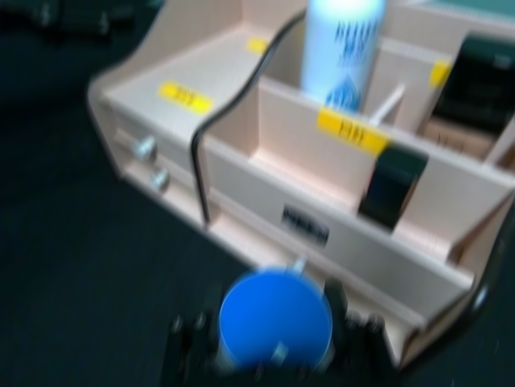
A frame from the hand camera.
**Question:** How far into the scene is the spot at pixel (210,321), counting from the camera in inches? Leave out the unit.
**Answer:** 5.5

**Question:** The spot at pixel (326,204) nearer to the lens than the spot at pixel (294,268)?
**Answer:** Yes.

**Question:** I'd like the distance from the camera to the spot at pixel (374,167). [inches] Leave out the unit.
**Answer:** 5.7

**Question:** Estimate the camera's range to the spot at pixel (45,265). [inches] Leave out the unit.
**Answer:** 9.8

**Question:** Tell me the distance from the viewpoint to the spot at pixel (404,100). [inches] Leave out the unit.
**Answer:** 9.0

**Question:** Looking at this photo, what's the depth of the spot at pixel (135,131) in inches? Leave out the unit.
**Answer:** 10.1

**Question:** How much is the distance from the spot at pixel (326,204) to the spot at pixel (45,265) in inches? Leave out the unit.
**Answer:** 8.5

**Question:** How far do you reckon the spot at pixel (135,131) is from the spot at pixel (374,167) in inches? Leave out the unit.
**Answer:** 7.3

